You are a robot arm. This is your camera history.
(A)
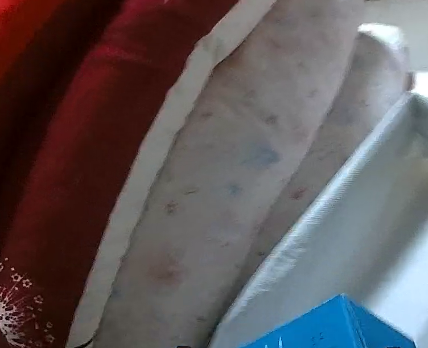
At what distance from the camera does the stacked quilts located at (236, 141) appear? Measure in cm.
~33 cm

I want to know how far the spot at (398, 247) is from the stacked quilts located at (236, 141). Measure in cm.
~18 cm

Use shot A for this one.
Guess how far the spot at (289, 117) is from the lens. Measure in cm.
~36 cm

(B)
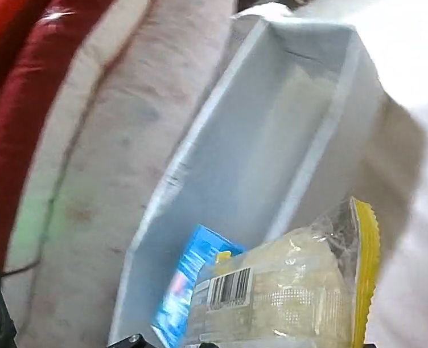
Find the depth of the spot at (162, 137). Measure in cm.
~39 cm

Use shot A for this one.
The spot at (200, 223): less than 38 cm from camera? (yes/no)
yes

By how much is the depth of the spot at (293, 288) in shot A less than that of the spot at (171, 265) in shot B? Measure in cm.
6 cm

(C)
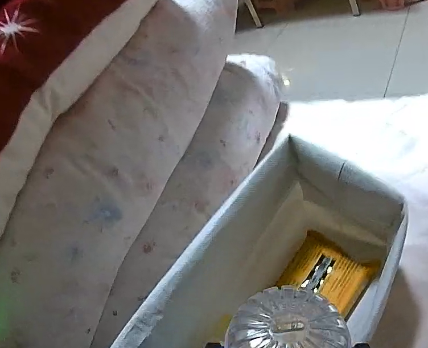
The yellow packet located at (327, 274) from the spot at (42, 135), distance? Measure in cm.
~25 cm

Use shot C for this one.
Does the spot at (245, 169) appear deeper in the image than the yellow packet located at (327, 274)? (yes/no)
yes

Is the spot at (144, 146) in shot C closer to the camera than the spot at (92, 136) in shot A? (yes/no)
no

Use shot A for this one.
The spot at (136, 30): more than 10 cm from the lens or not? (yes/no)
yes

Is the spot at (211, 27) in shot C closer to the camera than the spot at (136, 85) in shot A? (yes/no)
no

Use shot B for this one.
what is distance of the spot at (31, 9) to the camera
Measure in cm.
~34 cm

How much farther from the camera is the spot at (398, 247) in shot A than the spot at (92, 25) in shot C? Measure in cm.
5 cm

